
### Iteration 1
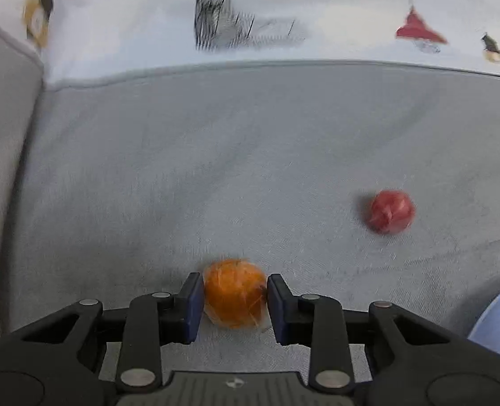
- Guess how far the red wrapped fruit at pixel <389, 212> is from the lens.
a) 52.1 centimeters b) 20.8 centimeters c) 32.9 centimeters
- b)
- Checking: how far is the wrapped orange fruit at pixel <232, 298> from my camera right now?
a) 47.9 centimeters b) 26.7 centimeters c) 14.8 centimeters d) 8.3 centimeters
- c)
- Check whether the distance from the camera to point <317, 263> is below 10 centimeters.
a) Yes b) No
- b)

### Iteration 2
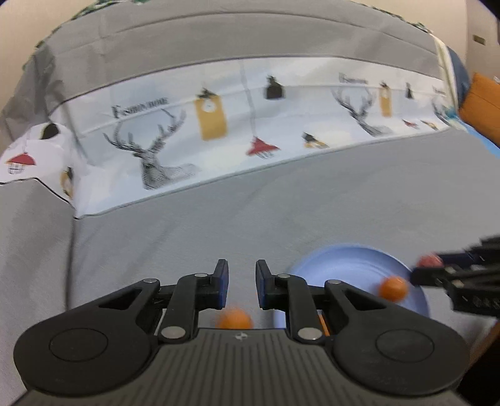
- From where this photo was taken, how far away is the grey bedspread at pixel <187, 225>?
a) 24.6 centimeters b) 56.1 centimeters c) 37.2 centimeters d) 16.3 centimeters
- c)
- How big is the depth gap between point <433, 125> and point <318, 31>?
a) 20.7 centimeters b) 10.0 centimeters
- a)
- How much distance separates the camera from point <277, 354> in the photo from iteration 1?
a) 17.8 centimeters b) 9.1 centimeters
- a)
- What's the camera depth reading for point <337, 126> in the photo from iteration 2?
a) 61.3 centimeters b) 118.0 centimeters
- a)
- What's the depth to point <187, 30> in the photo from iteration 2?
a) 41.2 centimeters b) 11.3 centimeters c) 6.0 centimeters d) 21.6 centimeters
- a)
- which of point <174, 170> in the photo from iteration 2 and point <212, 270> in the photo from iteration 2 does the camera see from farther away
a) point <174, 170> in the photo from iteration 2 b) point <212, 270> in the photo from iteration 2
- a)
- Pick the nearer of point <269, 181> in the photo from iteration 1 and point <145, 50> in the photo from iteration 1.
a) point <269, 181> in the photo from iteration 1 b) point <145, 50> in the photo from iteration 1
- a)
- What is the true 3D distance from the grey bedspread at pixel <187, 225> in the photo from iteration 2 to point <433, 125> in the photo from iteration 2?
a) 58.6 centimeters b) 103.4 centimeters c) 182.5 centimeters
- b)
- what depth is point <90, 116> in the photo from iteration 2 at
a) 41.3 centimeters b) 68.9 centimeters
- a)
